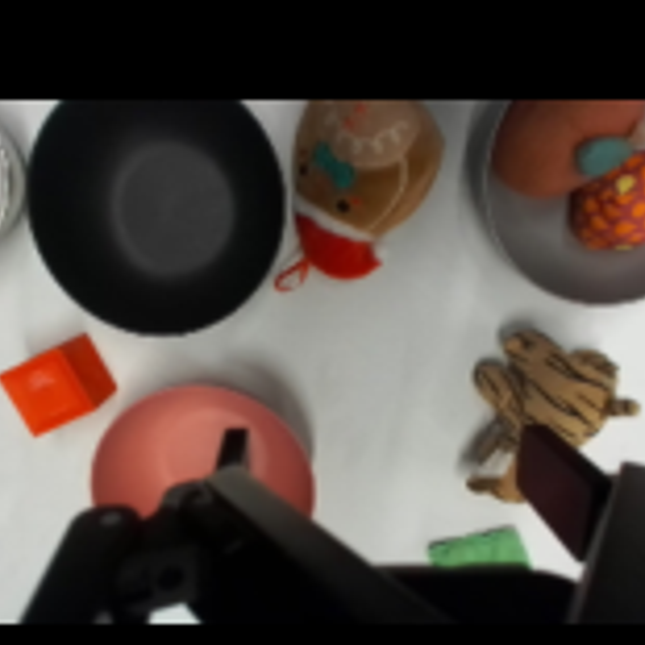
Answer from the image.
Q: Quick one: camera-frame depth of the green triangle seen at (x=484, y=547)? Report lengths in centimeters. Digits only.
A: 44.8
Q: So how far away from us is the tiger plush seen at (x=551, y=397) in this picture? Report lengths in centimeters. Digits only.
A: 37.2
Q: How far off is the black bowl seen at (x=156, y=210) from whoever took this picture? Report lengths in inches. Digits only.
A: 15.6
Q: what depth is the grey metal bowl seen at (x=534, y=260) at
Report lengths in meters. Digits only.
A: 0.401
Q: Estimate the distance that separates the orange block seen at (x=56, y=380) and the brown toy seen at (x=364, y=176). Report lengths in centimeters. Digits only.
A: 26.9
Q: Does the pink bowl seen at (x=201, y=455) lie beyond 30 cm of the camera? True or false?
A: true
